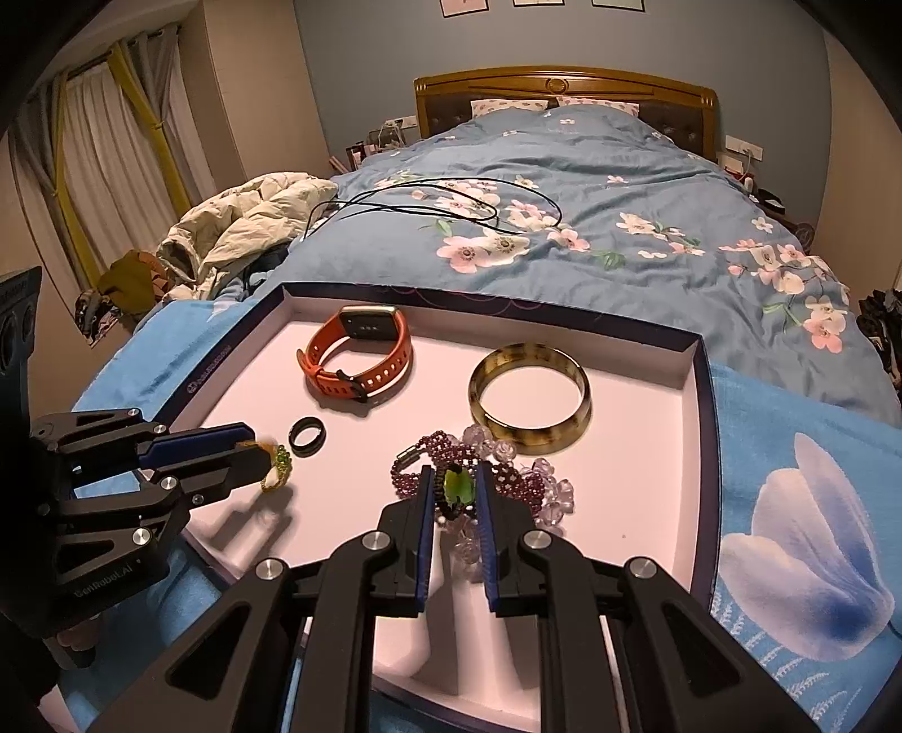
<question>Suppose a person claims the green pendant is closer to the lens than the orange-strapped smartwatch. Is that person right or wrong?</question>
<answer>Right.</answer>
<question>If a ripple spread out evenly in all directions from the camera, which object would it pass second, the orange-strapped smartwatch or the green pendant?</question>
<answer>The orange-strapped smartwatch.</answer>
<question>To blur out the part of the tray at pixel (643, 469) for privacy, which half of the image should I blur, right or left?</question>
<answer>Right.</answer>
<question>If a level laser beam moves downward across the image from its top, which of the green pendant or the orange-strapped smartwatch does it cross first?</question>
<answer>The orange-strapped smartwatch.</answer>
